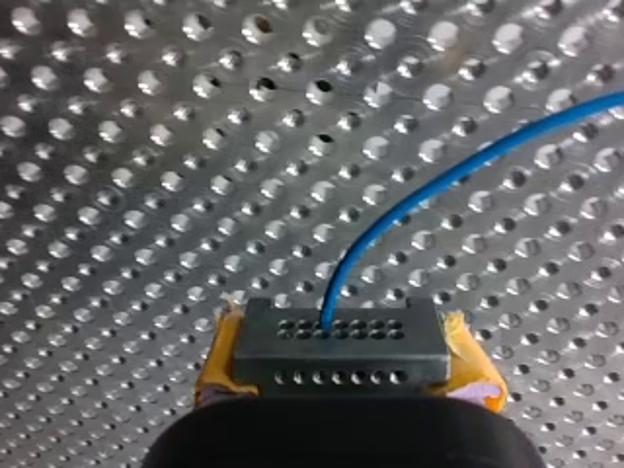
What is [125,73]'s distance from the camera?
0.695ft

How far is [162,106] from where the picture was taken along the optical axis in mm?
217

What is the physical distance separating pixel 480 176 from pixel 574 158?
0.032m

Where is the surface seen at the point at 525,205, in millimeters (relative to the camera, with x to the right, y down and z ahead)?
(80, -11, 218)

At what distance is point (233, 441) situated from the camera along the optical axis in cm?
7.2

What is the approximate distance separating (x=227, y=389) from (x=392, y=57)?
12.6 cm

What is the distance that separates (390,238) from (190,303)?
10.2 cm

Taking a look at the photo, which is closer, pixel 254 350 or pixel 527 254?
pixel 254 350

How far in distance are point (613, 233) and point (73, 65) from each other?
0.680 feet

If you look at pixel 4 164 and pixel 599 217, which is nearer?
pixel 599 217

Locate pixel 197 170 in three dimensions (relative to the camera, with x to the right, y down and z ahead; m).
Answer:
(-0.044, -0.025, 0.231)

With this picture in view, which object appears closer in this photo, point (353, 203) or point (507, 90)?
point (507, 90)

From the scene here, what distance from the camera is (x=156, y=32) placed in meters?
0.201

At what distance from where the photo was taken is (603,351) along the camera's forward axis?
0.839ft

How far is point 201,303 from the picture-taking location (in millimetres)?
275

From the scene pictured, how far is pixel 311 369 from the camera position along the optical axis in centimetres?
11.0

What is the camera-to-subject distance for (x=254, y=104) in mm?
211
